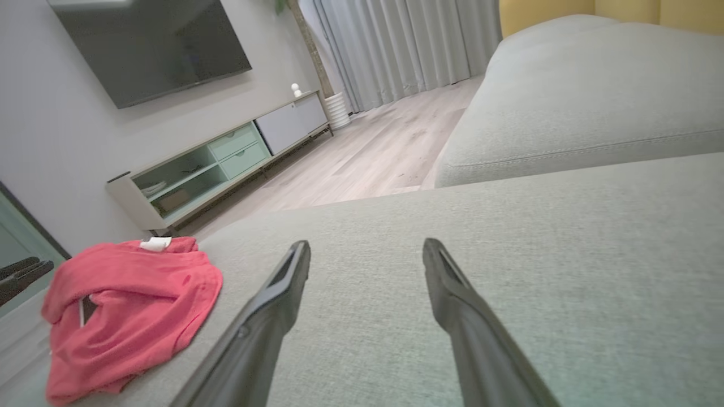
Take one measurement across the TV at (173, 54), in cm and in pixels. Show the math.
Actual size: about 117.7 cm
Edges: (82, 54), (245, 54)
Size in the image = 245 - 82 = 163 px
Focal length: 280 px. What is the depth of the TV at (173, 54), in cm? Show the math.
Depth = focal length * actual size / size in the image = 280 * 117.7 / 163 = 202.2 cm
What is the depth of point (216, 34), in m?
2.227
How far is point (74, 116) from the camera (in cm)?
157.4
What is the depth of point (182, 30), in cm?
201.1
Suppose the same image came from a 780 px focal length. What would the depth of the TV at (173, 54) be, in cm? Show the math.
Depth = focal length * actual size / size in the image = 780 * 117.7 / 163 = 563.2 cm
